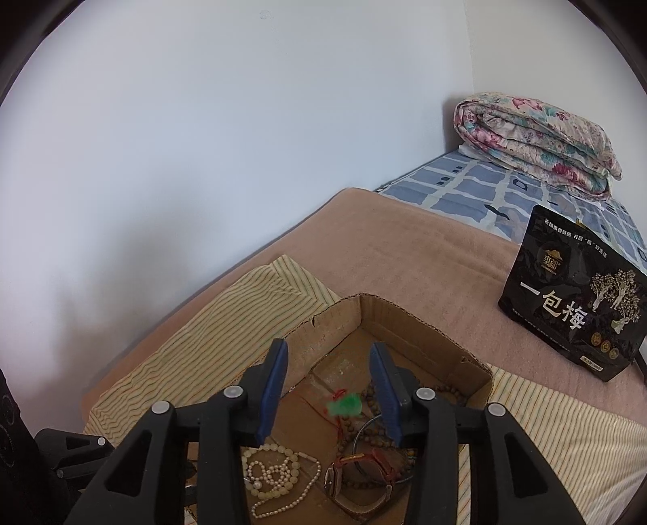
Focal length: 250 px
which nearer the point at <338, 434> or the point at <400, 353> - The point at <338, 434>.
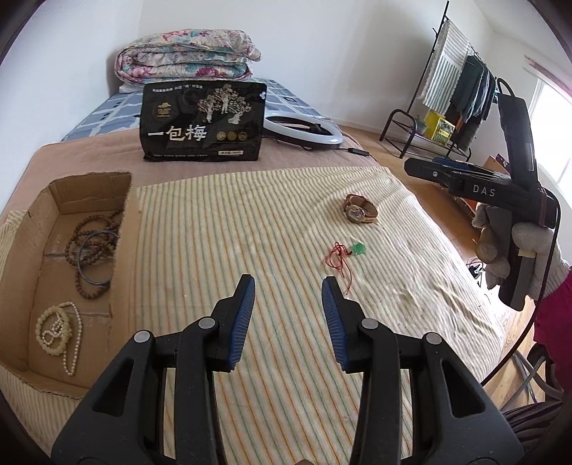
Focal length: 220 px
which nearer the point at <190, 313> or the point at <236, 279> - The point at <190, 313>.
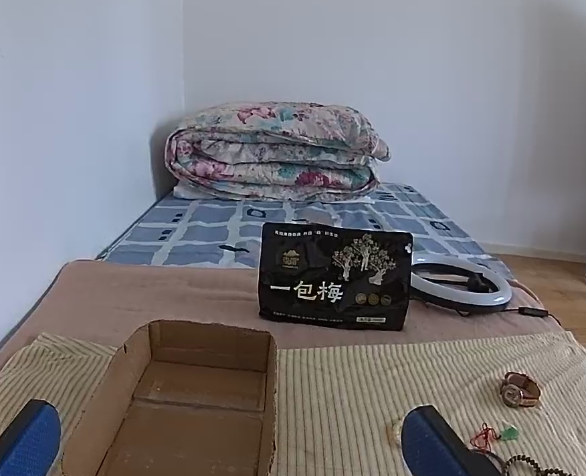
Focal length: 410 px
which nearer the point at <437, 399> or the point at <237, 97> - The point at <437, 399>.
